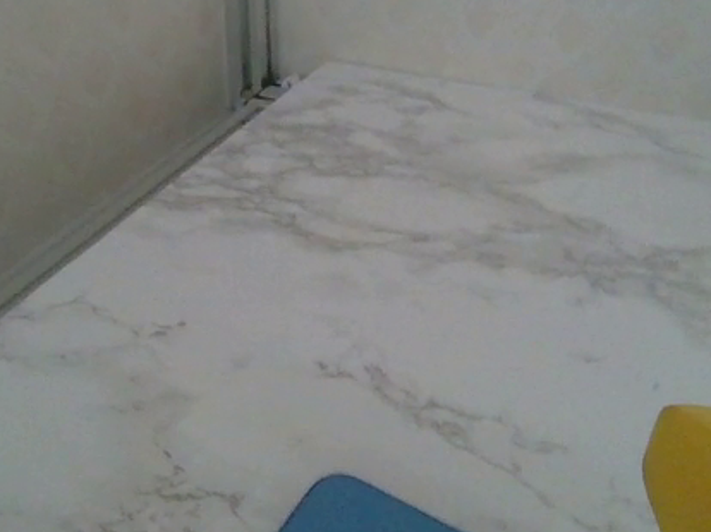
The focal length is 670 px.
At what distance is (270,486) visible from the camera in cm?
23.1

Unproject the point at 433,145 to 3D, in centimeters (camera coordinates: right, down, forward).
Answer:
(5.0, -7.9, 44.1)

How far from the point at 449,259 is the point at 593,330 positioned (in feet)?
0.245

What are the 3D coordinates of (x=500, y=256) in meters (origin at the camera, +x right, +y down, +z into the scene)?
(0.072, -0.005, 0.343)

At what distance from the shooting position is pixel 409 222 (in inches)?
14.40

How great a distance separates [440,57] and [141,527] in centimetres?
42.1

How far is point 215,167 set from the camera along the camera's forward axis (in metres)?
0.408

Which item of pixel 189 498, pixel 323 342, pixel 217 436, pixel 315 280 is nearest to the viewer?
pixel 189 498

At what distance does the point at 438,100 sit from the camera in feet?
1.635

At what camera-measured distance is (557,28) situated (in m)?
0.483

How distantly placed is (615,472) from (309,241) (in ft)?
0.577

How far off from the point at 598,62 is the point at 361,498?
0.385 metres

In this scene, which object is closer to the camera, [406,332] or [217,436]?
[217,436]

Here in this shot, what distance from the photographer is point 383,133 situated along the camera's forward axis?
1.488 ft

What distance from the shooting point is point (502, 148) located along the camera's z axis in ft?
1.439

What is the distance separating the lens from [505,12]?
490mm

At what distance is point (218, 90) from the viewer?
0.550 meters

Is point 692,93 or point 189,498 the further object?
point 692,93

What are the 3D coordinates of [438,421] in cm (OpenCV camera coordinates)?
(3.1, 5.8, 25.7)

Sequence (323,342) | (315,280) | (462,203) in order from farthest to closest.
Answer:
(462,203), (315,280), (323,342)

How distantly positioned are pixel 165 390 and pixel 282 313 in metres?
0.064

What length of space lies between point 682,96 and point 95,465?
17.49 inches

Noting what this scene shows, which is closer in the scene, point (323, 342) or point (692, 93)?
point (323, 342)
